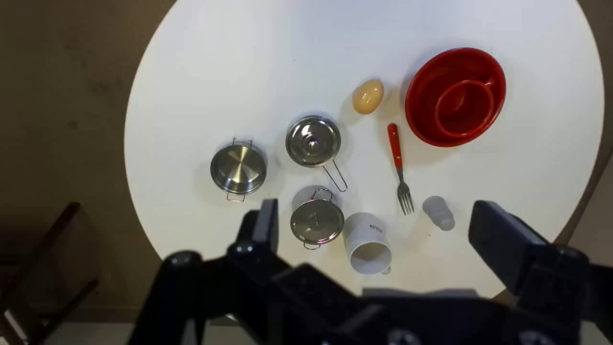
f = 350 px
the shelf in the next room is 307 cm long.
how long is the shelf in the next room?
307 cm
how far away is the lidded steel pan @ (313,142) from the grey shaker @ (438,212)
11.2 in
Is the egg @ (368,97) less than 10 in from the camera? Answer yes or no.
No.
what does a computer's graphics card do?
it processes images and video so they can be shown on a screen.
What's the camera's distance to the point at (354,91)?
It's 24.2 in away.
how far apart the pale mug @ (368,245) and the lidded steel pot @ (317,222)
I get 5.3 in.
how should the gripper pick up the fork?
grasp it gently by the handle and keep the tines pointed away from anything they could scratch.
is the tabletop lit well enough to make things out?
yes, the tabletop is bright and the things on it are easy to make out.
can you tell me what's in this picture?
a robot gripper is over a round white table holding small metal cookware, a fork, a red bowl-like dish, a white mug, an egg-shaped item and a small grey item.
